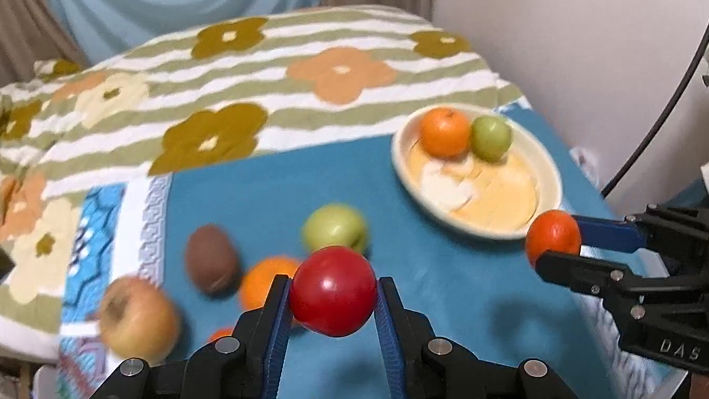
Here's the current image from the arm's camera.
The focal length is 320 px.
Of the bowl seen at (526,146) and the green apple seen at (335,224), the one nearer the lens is the green apple.
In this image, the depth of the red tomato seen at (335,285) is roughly 10.4 centimetres.
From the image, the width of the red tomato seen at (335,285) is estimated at 3.0 centimetres.
